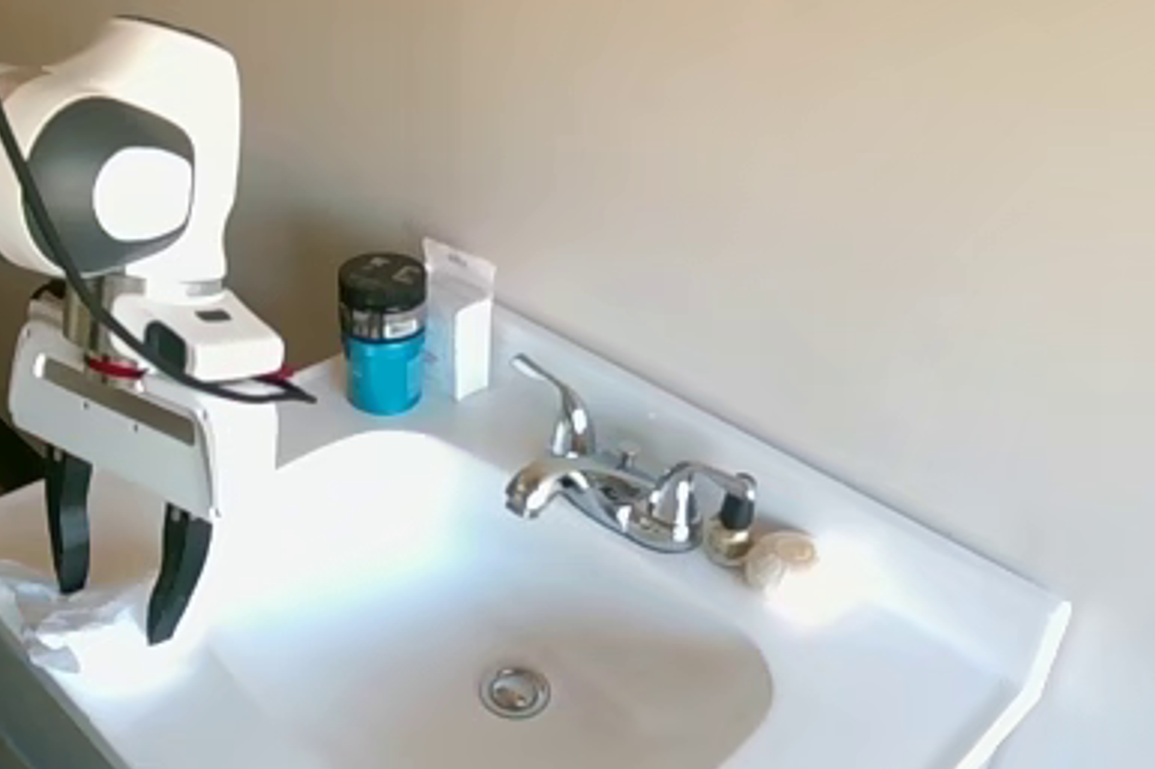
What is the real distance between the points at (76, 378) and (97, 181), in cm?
19.1
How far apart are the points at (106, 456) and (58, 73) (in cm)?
22.8
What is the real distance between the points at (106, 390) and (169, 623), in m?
0.142
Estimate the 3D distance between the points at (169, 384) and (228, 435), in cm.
4.4
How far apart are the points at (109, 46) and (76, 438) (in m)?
0.234
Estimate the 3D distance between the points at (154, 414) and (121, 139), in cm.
17.3
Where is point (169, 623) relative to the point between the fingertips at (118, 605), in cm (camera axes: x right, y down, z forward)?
3.9, 0.6, -3.0
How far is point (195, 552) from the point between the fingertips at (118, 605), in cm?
8.1
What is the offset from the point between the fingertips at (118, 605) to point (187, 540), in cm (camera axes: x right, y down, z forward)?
5.6, -4.6, -5.4
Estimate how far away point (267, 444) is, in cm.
65.0
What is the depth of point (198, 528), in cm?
67.9
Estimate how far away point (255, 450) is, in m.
0.643
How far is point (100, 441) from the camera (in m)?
0.689
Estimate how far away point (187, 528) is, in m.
0.671
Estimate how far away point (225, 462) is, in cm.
62.7
